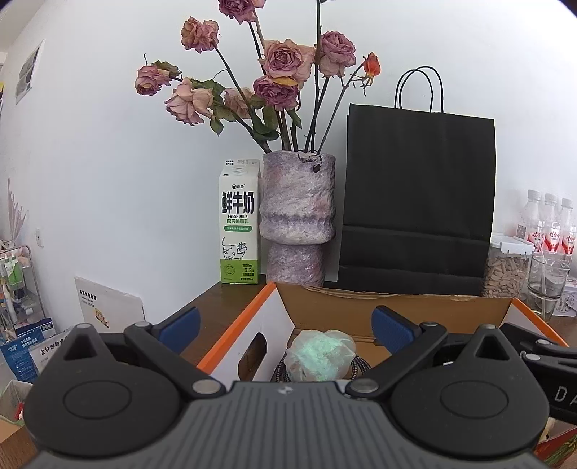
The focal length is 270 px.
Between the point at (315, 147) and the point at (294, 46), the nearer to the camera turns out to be the point at (294, 46).
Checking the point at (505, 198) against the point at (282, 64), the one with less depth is the point at (282, 64).
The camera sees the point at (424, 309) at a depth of 28.1cm.
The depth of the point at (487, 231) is 33.2cm.
